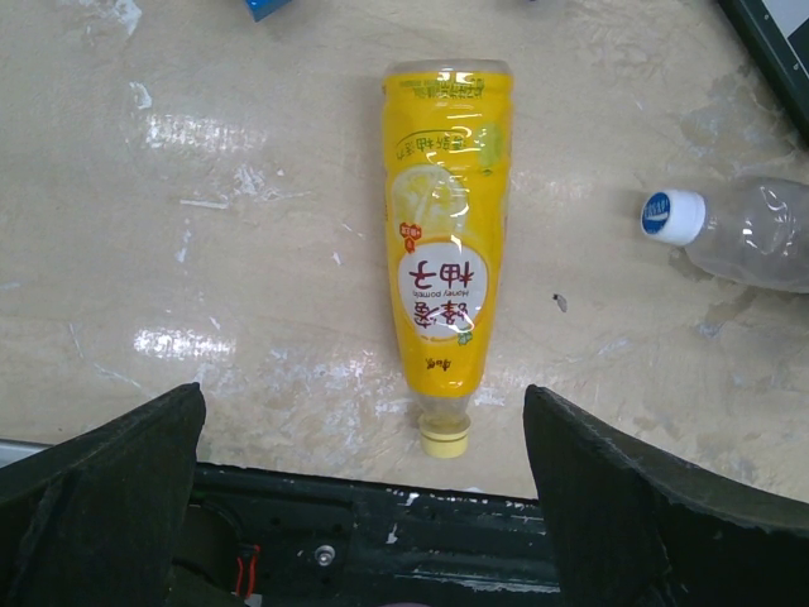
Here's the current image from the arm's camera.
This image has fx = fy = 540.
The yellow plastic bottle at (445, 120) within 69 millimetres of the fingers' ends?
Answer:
No
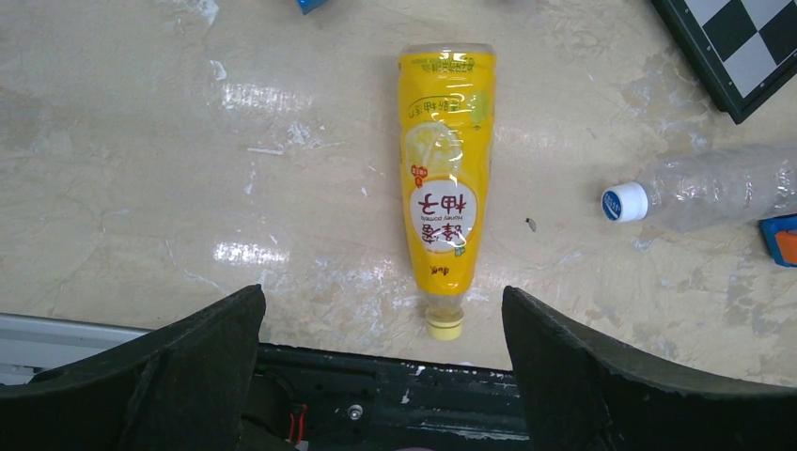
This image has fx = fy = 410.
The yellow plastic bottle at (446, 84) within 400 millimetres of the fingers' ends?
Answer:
Yes
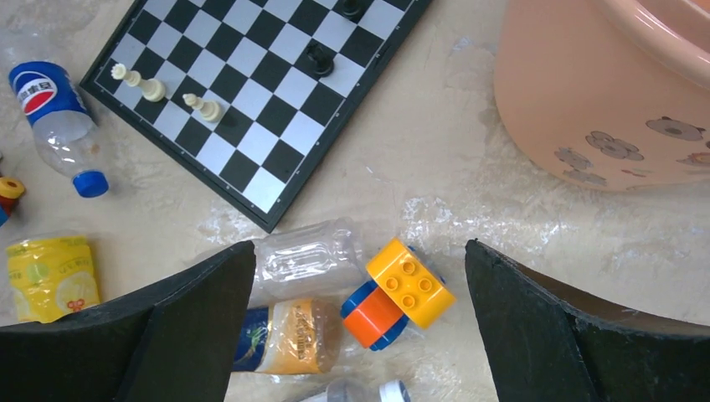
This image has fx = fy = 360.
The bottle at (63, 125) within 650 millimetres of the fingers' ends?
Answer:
Yes
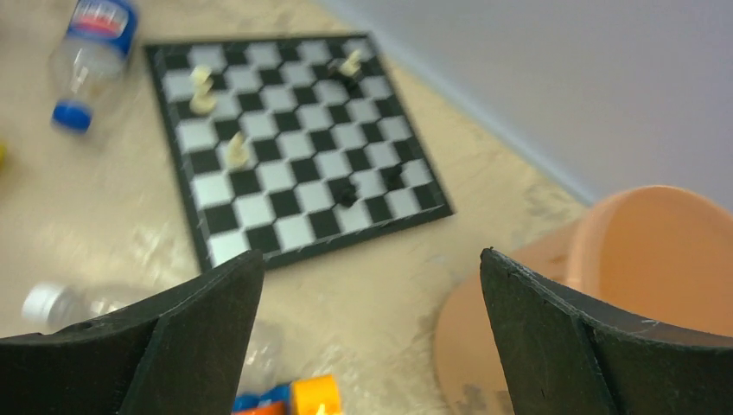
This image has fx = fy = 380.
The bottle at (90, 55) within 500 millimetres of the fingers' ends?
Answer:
Yes
